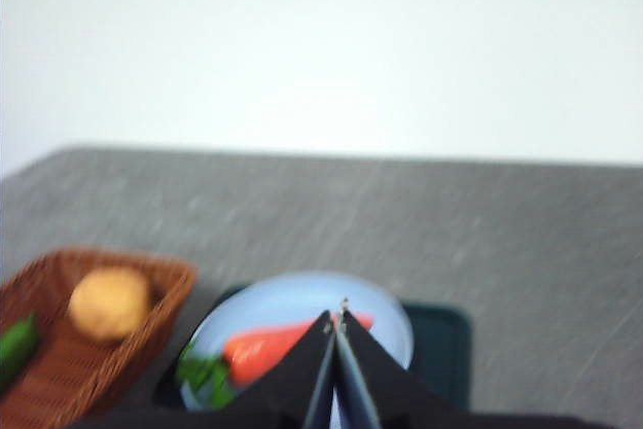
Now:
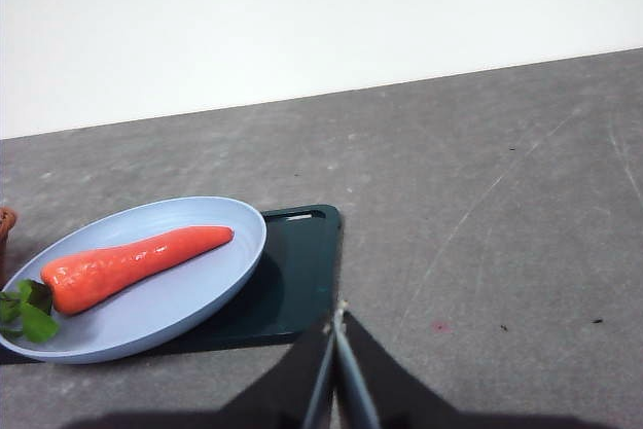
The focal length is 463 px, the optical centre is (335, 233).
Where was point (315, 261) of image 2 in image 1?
[449, 373]
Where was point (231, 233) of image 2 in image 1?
[372, 322]
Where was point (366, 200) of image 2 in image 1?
[494, 308]
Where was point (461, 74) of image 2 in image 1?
[588, 165]
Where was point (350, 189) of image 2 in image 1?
[478, 291]
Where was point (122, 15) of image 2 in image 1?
[277, 65]
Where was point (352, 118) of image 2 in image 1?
[475, 199]
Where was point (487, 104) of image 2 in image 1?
[615, 213]
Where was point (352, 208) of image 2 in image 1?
[481, 315]
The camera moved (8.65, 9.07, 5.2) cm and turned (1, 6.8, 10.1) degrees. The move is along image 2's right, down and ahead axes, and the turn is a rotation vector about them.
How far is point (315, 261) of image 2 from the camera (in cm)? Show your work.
In image 1: (449, 373)
Lens distortion: small
Without the rotation = (449, 373) rotated by (-1, -6.8, -10.1) degrees = (416, 361)
Disparity in x = 416 − 315 = 101 px
Pixels from centre = 416 − 335 = 81 px
Depth = (focal length × move right − pixels from centre × move ahead) ÷ disparity = (463 × 8.65 − 81 × 5.2) ÷ 101 = (4004.95 − 421.2) ÷ 101 = 3583.75 ÷ 101 = 35.5 cm
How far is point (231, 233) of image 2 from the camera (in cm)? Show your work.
In image 1: (372, 322)
Lens distortion: small
Without the rotation = (372, 322) rotated by (-1, -6.8, -10.1) degrees = (333, 327)
Disparity in x = 333 − 231 = 102 px
Pixels from centre = 333 − 335 = -2 px
Depth = (focal length × move right − pixels from centre × move ahead) ÷ disparity = (463 × 8.65 − (-2) × 5.2) ÷ 102 = (4004.95 − (-10.4)) ÷ 102 = 4015.35 ÷ 102 = 39.4 cm
